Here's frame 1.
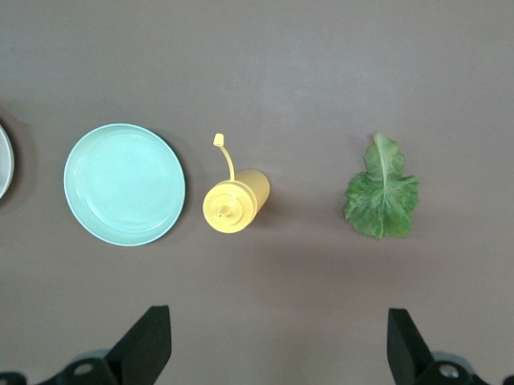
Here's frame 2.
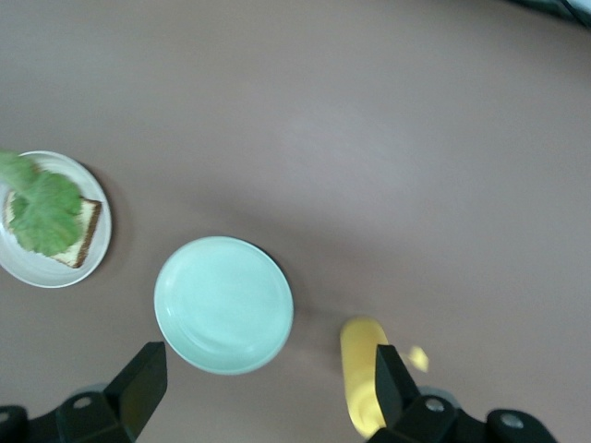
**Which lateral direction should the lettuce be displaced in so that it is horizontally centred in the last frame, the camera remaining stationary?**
Right

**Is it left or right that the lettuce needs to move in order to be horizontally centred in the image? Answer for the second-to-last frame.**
Left

